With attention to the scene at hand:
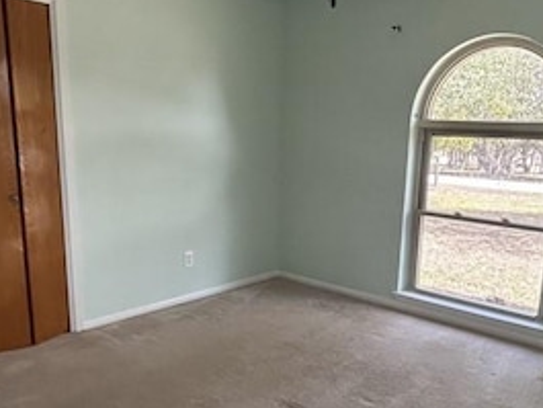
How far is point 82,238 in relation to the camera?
372cm

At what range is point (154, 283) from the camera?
4.19 meters

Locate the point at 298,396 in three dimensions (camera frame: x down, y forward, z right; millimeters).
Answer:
(1072, 2785, 157)

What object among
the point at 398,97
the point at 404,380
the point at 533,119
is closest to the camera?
the point at 404,380

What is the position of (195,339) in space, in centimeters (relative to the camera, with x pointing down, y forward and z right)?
(96, 359, -51)

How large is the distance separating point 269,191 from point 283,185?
163 mm

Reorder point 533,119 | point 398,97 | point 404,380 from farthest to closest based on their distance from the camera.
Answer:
1. point 398,97
2. point 533,119
3. point 404,380

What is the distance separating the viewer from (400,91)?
412 centimetres

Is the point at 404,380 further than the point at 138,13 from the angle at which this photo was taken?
No

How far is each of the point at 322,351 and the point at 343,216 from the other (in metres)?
1.52

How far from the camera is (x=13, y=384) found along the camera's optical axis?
9.65 feet

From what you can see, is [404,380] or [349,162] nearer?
[404,380]

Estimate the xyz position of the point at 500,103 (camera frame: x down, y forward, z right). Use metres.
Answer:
(-0.70, 3.68, 1.65)

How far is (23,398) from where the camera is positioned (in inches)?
109

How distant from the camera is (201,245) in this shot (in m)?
4.50

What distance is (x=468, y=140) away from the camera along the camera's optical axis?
3871mm

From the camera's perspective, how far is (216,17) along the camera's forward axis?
433 centimetres

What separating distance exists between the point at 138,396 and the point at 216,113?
2.45m

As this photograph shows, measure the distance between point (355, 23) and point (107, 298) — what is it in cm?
291

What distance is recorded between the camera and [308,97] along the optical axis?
476 centimetres

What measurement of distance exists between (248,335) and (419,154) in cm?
195

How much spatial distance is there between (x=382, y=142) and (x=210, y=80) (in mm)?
1480

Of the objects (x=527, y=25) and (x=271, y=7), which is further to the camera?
(x=271, y=7)
